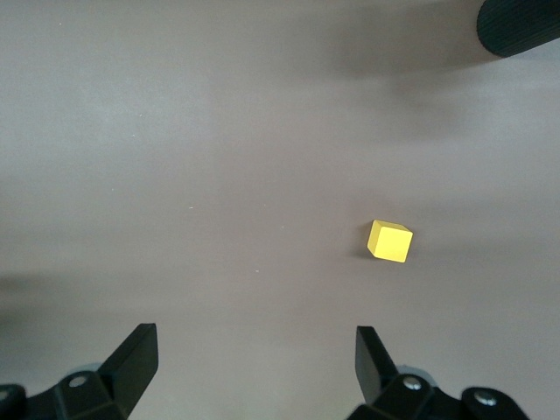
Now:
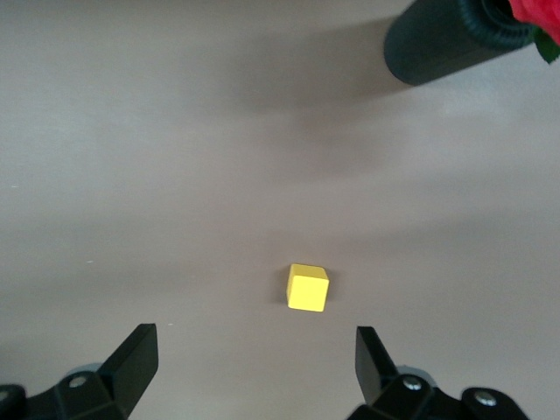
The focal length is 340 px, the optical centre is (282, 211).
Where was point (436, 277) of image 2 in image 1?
[508, 242]
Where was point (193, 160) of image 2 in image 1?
[293, 118]
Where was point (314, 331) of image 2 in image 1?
[388, 286]
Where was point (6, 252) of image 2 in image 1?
[119, 194]
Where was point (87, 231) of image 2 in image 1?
[191, 179]
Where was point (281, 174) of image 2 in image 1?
[371, 135]
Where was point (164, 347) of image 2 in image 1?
[249, 293]
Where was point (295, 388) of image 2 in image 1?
hidden
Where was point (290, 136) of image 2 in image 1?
[382, 100]
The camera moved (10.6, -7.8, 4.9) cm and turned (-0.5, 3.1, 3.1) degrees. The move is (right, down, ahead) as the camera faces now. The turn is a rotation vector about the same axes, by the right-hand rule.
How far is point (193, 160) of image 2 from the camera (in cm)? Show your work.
Same point in image 1: (293, 118)
Lens distortion: small
Corrected for the turn = (293, 118) rotated by (0.5, -3.1, -3.1) degrees = (269, 115)
Shift in x = 269 - 193 = 76 px
Pixels from centre = 269 - 282 = -13 px
Depth = (focal length × move right - pixels from centre × move ahead) / shift = (340 × 10.6 - (-13) × 4.9) / 76 = (3604 - (-63.7)) / 76 = 3667.7 / 76 = 48.3 cm
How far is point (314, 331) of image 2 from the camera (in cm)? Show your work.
Same point in image 1: (388, 286)
Lens distortion: small
Corrected for the turn = (388, 286) rotated by (0.5, -3.1, -3.1) degrees = (372, 277)
Shift in x = 372 - 314 = 58 px
Pixels from centre = 372 - 282 = 90 px
Depth = (focal length × move right - pixels from centre × move ahead) / shift = (340 × 10.6 - 90 × 4.9) / 58 = (3604 - 441) / 58 = 3163 / 58 = 54.5 cm
